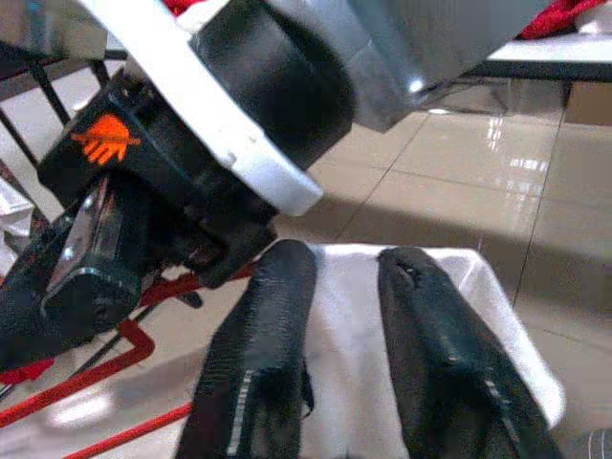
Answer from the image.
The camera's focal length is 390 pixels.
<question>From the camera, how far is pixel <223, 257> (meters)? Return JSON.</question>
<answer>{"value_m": 0.122}</answer>
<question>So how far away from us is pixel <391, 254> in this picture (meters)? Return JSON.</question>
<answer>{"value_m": 0.093}</answer>
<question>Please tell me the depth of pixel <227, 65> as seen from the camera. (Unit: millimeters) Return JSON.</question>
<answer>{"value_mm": 90}</answer>
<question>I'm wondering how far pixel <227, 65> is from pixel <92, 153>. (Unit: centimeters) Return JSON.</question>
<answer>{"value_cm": 4.5}</answer>
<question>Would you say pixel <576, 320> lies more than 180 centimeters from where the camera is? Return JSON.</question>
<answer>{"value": false}</answer>
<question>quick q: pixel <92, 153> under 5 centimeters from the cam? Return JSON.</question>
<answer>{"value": false}</answer>
